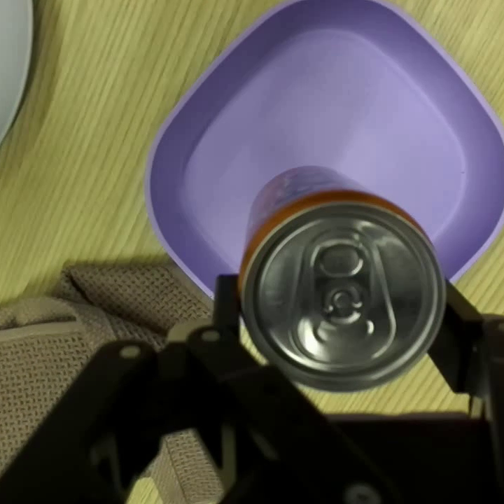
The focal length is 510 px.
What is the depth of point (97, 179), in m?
0.317
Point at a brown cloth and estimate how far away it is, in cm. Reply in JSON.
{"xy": [10, 352], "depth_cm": 32.6}
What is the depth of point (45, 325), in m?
0.319
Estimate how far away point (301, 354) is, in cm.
14.8
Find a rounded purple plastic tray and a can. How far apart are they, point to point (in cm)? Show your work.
Rounded purple plastic tray: pixel (334, 92), depth ~ 30.2 cm
Can: pixel (344, 282), depth ~ 14.4 cm
Offset across the image ~ 10.7 cm
Depth offset = 30.2 - 14.4 = 15.8 cm
Total distance = sqrt(offset across the image**2 + depth offset**2) = sqrt(10.7**2 + 15.8**2) = 19.1 cm
